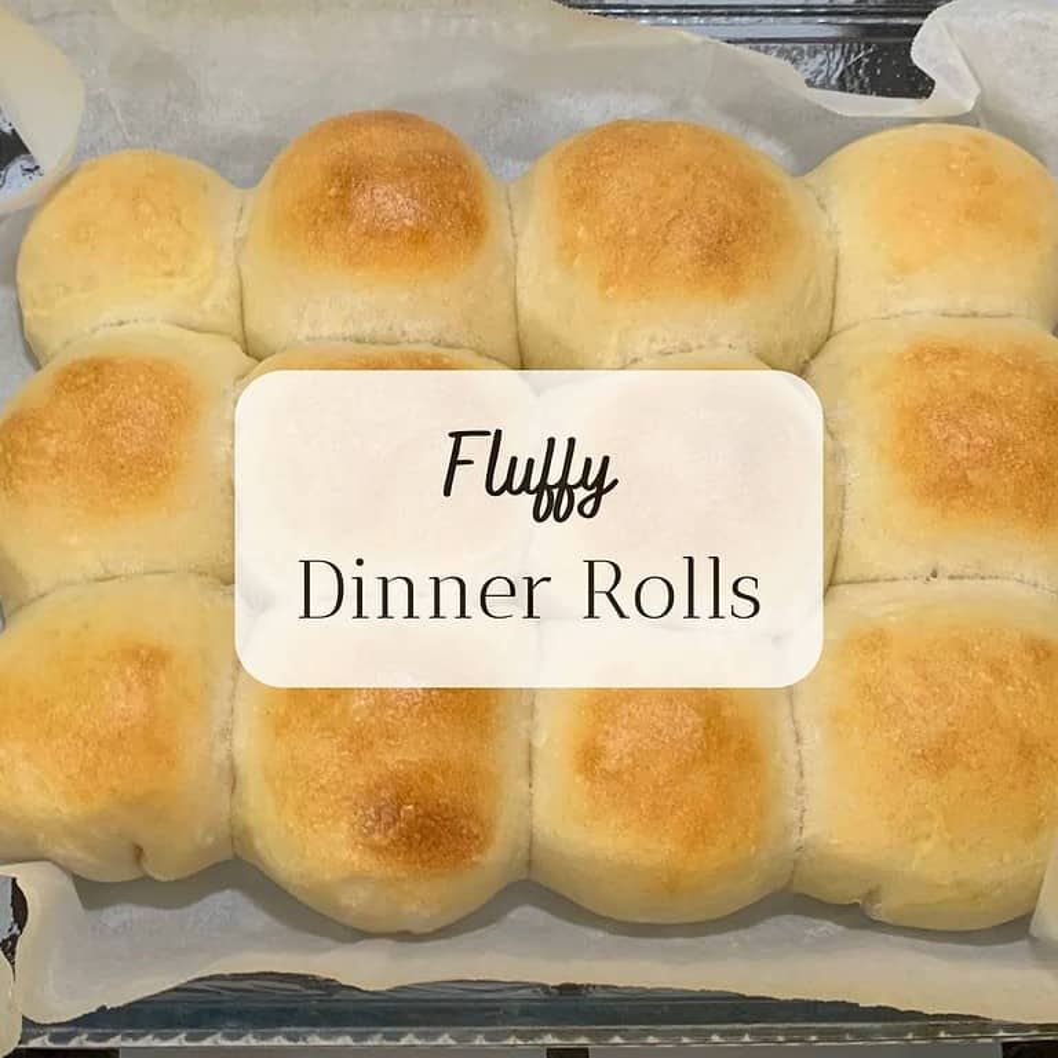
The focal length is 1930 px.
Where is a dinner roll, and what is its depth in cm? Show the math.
Position in the image: (666, 251)
Edges: (517, 237), (831, 265)
Size in pixels = √((831 - 517)² + (265 - 237)²) = 315 px
True size ≈ 7.8 cm
Distance = focal length · true size / size in pixels = 1930 · 7.8 / 315 = 47.8 cm
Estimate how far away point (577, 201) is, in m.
0.483
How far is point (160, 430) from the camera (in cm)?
45.9
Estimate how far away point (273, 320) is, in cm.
48.0
